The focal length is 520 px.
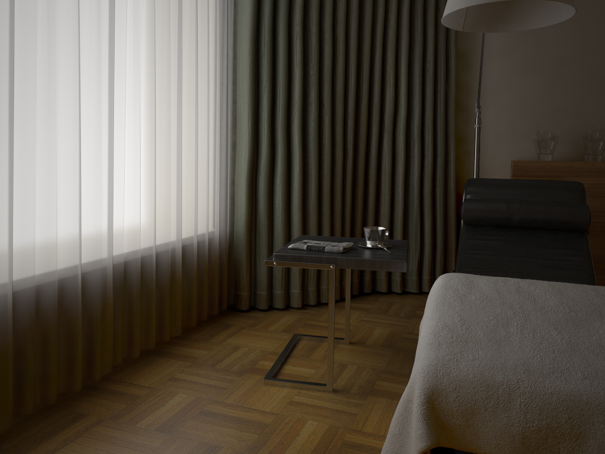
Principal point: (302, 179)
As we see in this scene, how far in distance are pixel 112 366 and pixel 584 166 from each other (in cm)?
273

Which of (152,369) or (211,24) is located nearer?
(152,369)

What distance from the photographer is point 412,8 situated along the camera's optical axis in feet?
11.1

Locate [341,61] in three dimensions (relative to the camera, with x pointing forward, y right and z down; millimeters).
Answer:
(3139, 236, -711)

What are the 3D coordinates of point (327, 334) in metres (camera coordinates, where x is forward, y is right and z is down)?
(2.65, 0.12, 0.78)

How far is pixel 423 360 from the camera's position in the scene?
1389mm

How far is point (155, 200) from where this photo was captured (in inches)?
89.7

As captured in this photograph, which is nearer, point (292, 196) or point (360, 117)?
point (292, 196)

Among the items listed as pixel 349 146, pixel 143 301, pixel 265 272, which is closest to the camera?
pixel 143 301

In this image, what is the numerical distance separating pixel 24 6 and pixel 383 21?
2172mm

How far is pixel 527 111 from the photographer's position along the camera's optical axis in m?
3.55

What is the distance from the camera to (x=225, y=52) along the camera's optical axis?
2.84m

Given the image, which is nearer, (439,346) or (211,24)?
(439,346)

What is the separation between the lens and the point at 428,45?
11.2 ft

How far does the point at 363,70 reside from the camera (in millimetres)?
3249

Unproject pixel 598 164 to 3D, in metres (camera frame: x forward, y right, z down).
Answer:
(3.02, 1.71, -0.09)

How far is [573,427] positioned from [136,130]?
5.90 feet

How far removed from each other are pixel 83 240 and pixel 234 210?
1135mm

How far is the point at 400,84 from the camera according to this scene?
3.36 meters

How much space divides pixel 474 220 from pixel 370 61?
4.21ft

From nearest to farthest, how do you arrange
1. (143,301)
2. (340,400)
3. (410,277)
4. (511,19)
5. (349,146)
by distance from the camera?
1. (340,400)
2. (511,19)
3. (143,301)
4. (349,146)
5. (410,277)

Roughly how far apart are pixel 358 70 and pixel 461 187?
3.83 feet

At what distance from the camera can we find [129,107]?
2.16 metres
